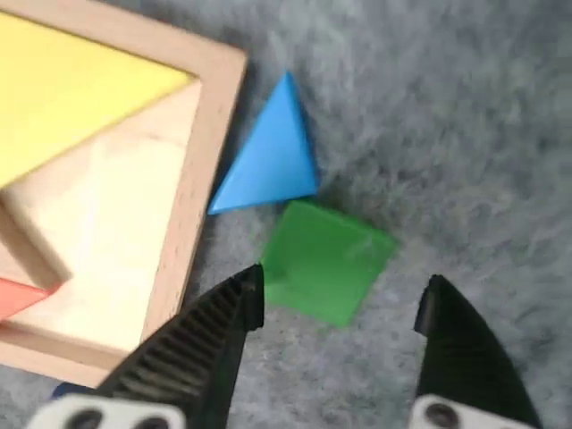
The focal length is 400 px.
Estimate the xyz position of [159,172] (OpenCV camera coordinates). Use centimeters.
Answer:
(-3.7, -1.1, 12.2)

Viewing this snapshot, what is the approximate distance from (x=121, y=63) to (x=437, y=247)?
0.107 m

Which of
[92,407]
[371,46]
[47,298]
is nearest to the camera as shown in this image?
[92,407]

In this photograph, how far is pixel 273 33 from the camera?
0.111m

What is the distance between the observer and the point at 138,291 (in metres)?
0.137

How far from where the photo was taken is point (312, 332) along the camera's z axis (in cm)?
14.4

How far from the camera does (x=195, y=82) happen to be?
0.365ft

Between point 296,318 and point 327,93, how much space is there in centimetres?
7.6

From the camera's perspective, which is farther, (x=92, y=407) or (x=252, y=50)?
(x=252, y=50)

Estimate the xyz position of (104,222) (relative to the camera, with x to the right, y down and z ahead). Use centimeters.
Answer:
(-5.6, 0.4, 12.8)

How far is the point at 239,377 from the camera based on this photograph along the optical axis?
152mm

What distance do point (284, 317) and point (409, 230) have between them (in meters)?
0.052

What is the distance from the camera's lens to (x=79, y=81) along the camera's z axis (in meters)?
0.109

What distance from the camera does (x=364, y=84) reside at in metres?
0.114

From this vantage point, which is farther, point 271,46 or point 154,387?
point 271,46

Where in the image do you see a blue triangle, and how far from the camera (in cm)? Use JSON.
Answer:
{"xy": [268, 165], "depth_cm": 11.4}

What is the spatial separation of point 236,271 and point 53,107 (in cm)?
7.2

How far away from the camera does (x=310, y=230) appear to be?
121 millimetres

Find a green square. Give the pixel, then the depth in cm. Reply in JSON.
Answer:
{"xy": [326, 261], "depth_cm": 12.4}
